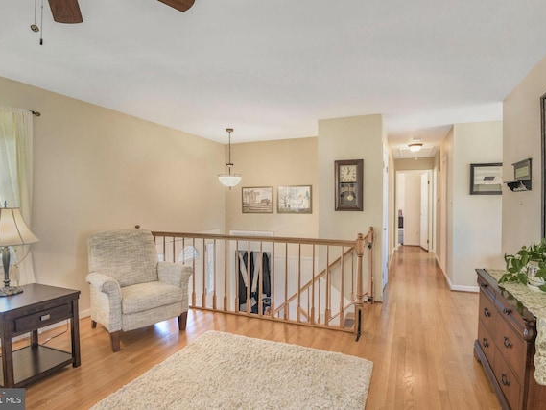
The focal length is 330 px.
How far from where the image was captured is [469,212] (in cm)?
489

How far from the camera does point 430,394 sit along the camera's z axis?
7.47 ft

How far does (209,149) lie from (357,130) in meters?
2.83

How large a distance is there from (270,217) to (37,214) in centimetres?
386

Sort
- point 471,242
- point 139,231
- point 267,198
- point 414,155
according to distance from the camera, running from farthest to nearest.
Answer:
point 414,155, point 267,198, point 471,242, point 139,231

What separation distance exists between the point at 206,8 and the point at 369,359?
9.32ft

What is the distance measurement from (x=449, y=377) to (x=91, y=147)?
4175 mm

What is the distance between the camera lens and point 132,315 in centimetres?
290

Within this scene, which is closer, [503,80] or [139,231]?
[503,80]

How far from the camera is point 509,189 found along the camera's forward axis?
338cm

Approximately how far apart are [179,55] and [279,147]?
378 centimetres

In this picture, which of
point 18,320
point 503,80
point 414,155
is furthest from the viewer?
point 414,155

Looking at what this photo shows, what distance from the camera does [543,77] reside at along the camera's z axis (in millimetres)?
2629

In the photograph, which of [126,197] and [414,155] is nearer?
[126,197]

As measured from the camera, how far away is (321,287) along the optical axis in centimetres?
522

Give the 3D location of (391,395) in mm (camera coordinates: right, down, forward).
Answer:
(805, 1298, 2250)

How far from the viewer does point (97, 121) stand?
3838 mm

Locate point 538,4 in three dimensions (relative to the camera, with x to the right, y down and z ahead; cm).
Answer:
(153, -116, 192)

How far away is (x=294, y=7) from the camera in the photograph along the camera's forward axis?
1914 mm

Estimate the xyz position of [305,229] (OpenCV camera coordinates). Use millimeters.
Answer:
(599, 461, 6054)

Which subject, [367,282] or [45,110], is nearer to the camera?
[45,110]

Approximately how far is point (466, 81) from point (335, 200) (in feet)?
6.98

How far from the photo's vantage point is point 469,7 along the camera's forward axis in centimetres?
193
